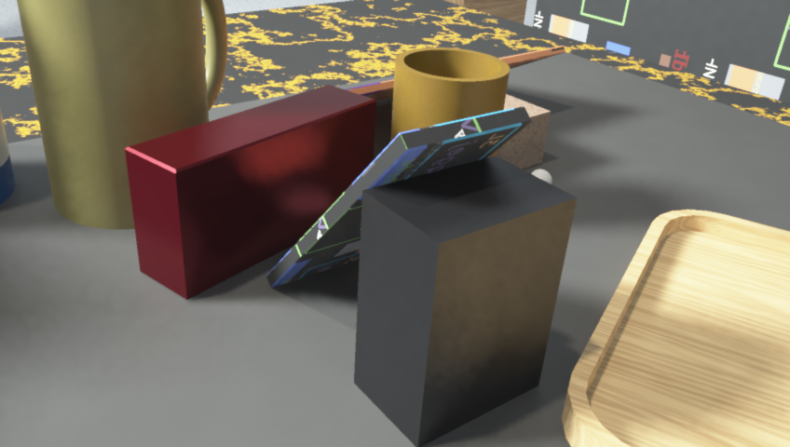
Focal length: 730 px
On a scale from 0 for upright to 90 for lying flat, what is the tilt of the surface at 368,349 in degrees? about 0 deg
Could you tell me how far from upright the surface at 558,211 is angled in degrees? about 0 deg
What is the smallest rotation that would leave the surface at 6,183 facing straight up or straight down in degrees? about 90 deg
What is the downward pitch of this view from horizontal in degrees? about 29 deg
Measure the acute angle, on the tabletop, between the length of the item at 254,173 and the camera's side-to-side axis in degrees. about 52 deg
